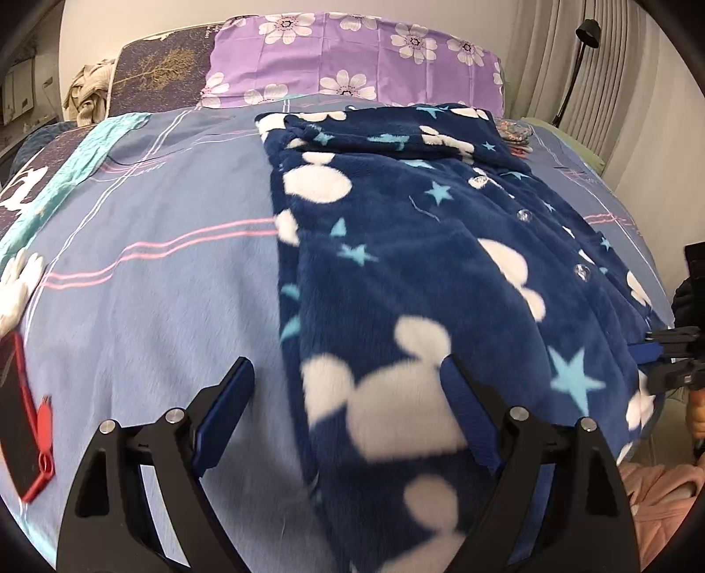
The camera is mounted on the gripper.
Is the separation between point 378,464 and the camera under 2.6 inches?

No.

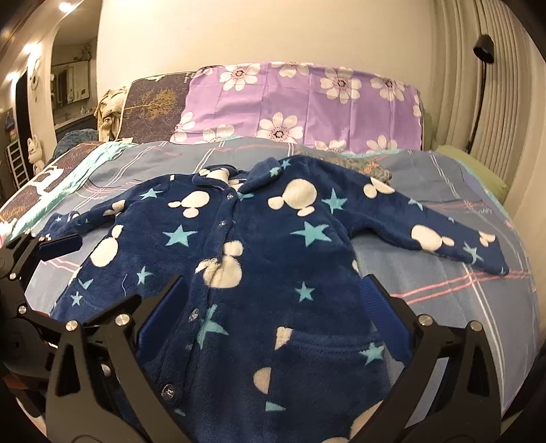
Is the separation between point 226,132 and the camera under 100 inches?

Yes.

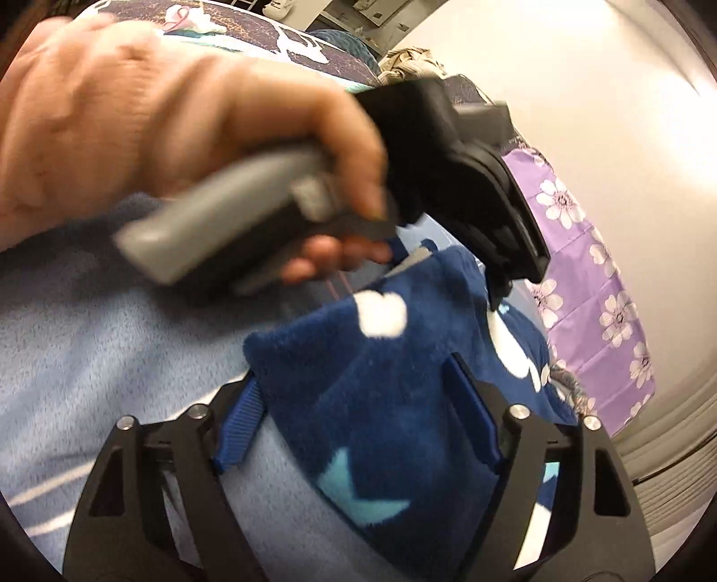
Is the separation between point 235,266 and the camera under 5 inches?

Yes.

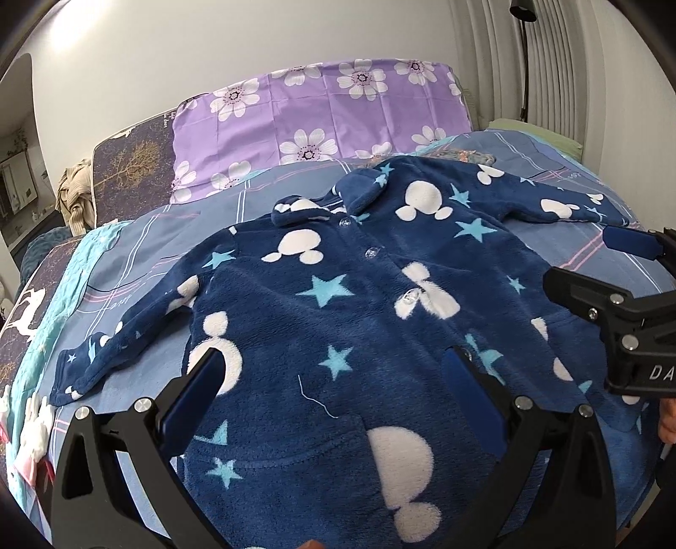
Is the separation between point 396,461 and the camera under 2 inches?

No.

